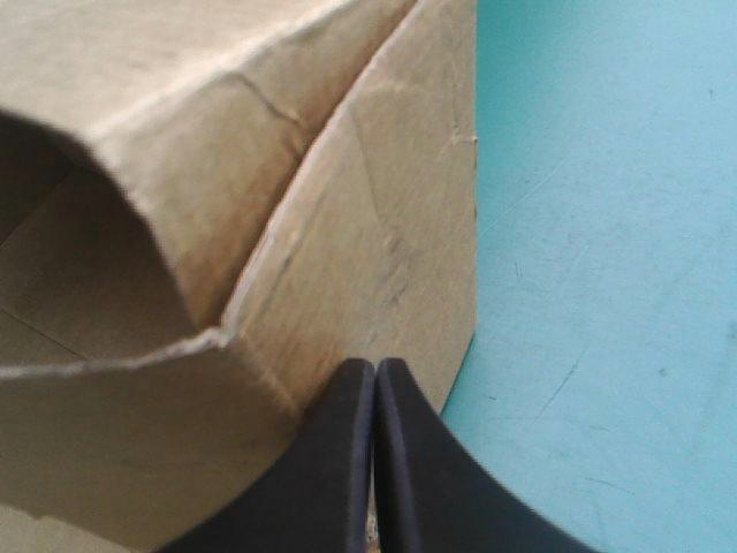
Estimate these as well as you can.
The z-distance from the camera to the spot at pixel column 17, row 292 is 321 millimeters.
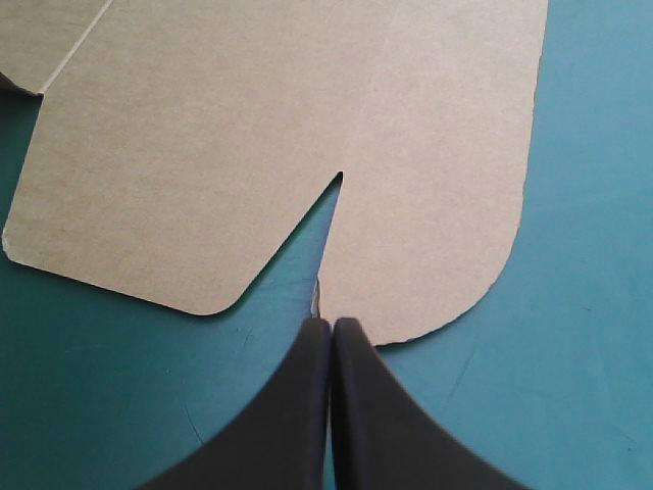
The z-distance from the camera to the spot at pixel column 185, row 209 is 258 millimeters.
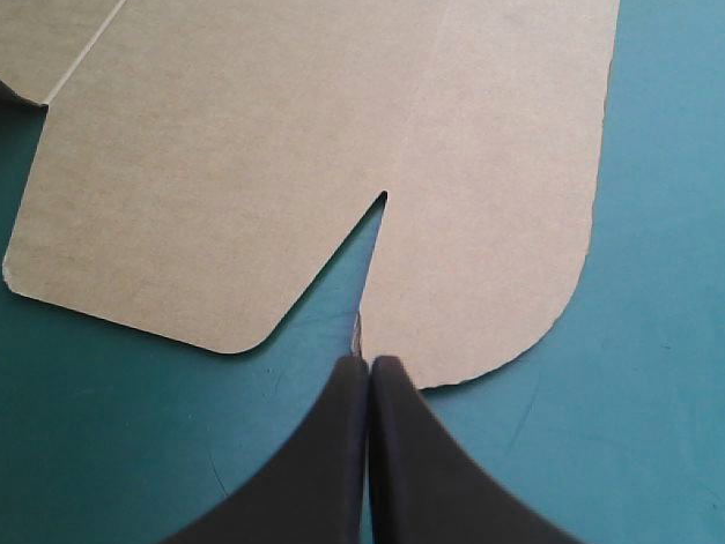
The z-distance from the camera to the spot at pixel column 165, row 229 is 258 millimeters.
